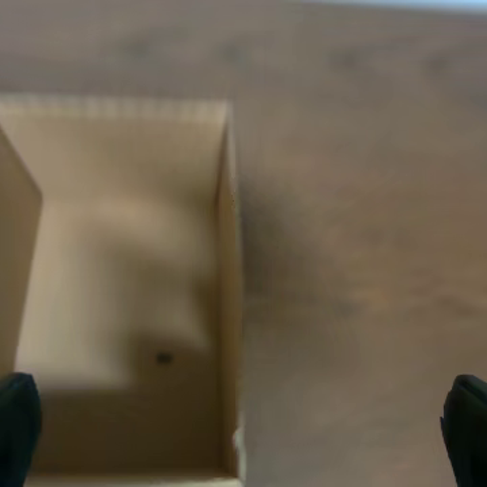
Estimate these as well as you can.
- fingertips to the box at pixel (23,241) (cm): 24.6
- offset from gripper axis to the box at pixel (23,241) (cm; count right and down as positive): (-14.3, 5.5)
